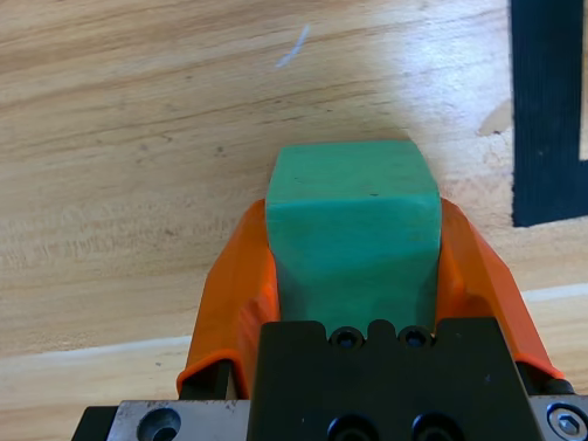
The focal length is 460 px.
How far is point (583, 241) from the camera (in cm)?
15.2
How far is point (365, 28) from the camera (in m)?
0.13
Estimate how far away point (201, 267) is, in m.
0.16
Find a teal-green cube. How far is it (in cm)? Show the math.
Location: (352, 207)
Opposite edges: (269, 238), (440, 238)
Size in the image = 440 - 269 = 171 px
Physical size ≈ 4.0 cm
Distance = focal length × physical size / size in the image = 460 × 4.0 / 171 = 10.8 cm
